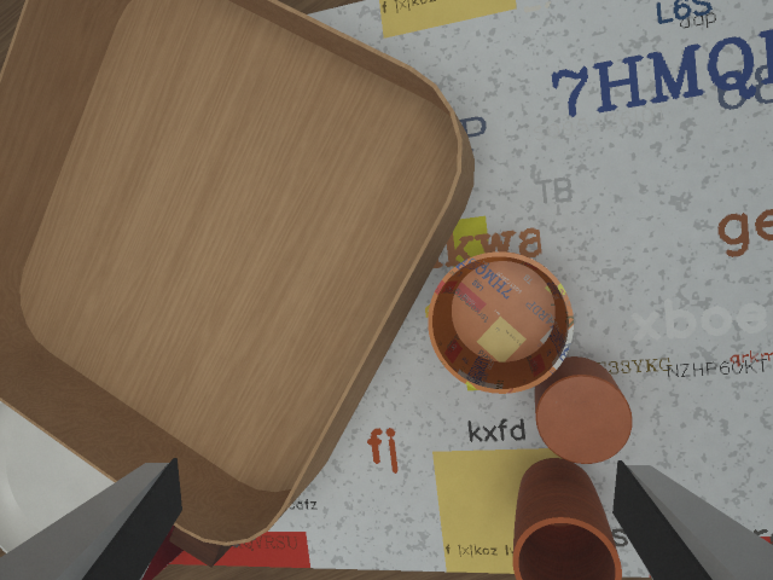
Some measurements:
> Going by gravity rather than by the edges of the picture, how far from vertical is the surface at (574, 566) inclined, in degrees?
1 degree
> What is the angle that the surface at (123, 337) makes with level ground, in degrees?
0 degrees
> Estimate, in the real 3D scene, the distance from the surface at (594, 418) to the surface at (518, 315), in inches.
3 in
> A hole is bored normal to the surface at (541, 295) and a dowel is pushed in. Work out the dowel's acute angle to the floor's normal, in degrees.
0 degrees
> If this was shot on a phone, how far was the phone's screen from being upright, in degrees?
75 degrees
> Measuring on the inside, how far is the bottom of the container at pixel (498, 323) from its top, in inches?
2 in
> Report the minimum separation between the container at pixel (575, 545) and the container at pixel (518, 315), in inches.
2 in
